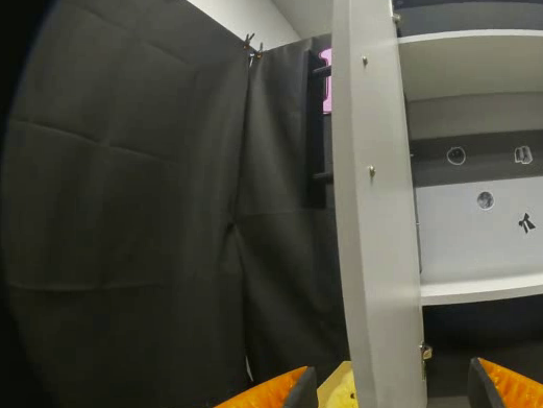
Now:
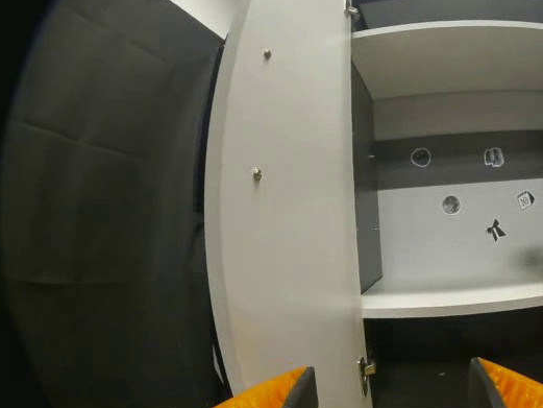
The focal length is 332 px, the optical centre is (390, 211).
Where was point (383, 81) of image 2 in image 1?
[417, 84]
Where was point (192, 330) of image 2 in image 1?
[223, 328]
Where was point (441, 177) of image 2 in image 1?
[475, 174]
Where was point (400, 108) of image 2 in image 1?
[432, 109]
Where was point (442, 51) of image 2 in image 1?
[477, 57]
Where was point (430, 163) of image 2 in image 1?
[465, 161]
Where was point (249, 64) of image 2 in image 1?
[356, 72]
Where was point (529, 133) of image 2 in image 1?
out of view
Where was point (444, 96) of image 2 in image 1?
[474, 98]
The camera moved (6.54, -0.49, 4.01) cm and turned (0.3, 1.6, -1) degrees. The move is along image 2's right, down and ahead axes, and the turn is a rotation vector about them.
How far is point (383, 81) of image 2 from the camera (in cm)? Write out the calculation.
Match in image 1: (417, 84)
Lens distortion: too large to triangulate
Depth ≈ 65.4 cm
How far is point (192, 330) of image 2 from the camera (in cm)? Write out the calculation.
Match in image 1: (223, 328)
Lens distortion: too large to triangulate
Depth ≈ 93.3 cm
